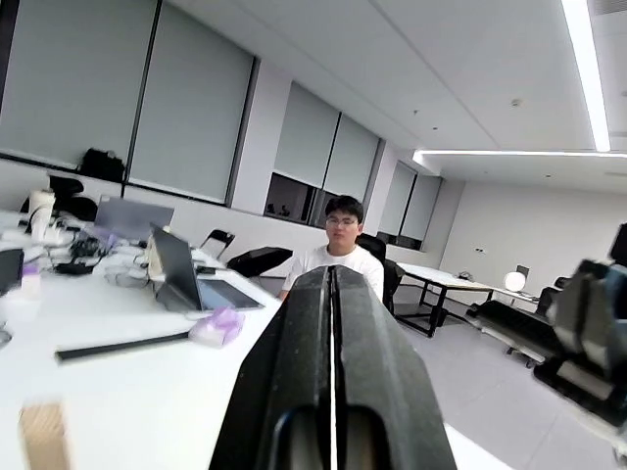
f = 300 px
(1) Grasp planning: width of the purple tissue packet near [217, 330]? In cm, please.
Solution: 8.2 centimetres.
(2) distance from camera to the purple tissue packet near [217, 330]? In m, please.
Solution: 0.766 metres.
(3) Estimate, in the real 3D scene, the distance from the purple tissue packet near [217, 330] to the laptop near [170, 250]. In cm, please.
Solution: 37.5 centimetres.
